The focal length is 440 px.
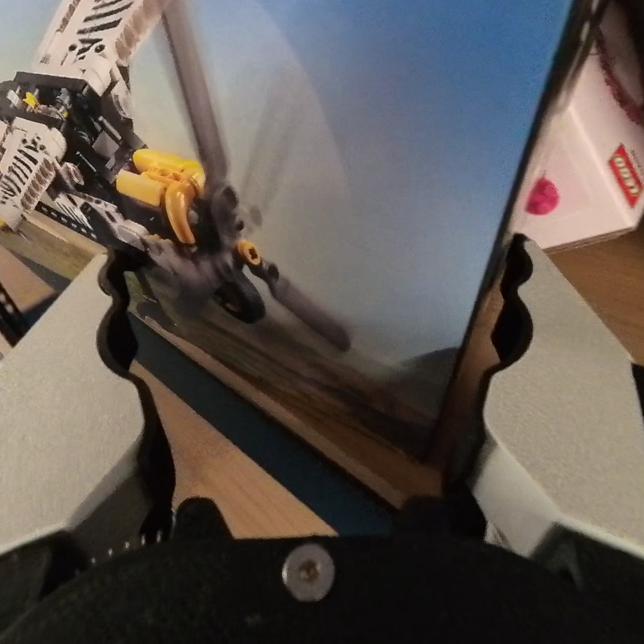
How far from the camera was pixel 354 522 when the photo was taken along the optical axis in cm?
16.6

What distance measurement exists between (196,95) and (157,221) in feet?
0.145

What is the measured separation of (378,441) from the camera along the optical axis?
5.58 inches

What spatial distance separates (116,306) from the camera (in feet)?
0.323

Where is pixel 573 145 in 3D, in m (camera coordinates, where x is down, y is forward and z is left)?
(-0.063, 0.148, -0.088)

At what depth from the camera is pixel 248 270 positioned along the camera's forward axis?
0.118 meters

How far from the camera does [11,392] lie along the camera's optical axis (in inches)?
3.11

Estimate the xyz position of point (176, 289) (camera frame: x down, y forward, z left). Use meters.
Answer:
(-0.012, 0.143, 0.048)

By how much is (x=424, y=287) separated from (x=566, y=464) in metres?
0.040

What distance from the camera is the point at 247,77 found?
8.1 cm

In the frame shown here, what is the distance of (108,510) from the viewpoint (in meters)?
0.067

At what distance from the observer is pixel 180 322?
0.157 meters

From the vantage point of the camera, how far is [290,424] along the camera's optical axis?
15.5 cm

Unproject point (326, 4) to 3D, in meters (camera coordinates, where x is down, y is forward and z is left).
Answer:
(-0.052, 0.065, -0.001)
